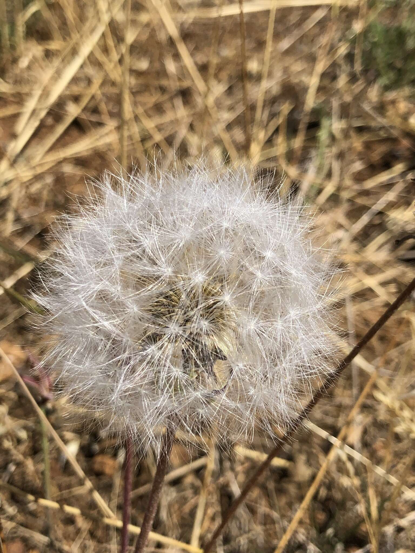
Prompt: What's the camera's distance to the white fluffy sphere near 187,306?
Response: Depth: 9.5 centimetres.

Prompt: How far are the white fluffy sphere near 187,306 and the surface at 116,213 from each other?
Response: Estimated: 2.0 centimetres.

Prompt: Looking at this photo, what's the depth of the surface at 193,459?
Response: About 13.1 centimetres from the camera.

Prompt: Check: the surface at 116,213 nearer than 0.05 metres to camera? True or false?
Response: False.

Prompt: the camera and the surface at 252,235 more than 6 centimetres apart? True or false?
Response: True.

